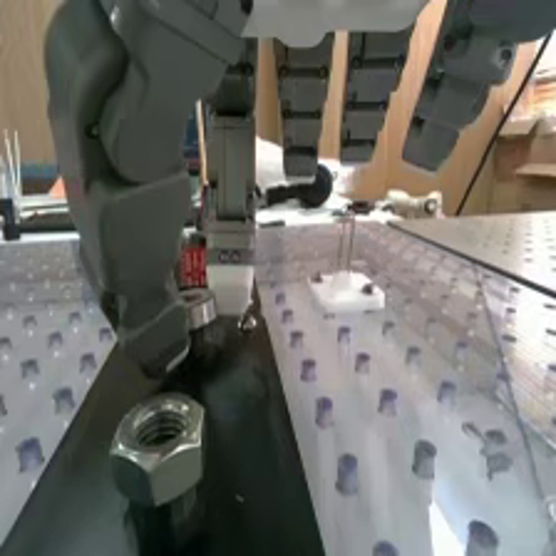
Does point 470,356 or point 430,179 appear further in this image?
point 430,179

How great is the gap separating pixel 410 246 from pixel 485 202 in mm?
3132

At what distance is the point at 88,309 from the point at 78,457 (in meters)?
0.131

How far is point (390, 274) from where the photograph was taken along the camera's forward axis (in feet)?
0.821

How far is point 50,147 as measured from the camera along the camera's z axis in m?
2.323

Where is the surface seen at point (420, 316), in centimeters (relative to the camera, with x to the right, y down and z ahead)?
(7.7, 1.7, 18.7)

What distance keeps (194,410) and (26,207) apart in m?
1.399

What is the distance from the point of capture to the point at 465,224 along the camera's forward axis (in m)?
0.417

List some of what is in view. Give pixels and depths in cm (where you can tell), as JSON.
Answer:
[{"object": "black bar", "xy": [244, 440], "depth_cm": 9.8}, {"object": "hex nut", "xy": [160, 445]}, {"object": "bearing", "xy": [199, 309], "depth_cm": 13.4}]

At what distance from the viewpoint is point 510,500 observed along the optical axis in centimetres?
8.9

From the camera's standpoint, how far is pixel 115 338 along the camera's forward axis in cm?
17.1

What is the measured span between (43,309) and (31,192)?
2276mm

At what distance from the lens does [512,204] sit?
270.6cm

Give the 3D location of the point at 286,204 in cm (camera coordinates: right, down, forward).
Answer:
(1.5, -16.5, 103.9)

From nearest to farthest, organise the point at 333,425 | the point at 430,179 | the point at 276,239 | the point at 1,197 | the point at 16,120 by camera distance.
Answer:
the point at 333,425
the point at 276,239
the point at 1,197
the point at 16,120
the point at 430,179

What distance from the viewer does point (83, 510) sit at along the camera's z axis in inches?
3.10

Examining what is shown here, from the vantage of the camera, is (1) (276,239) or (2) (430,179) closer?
(1) (276,239)

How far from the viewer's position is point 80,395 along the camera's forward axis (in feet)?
0.434
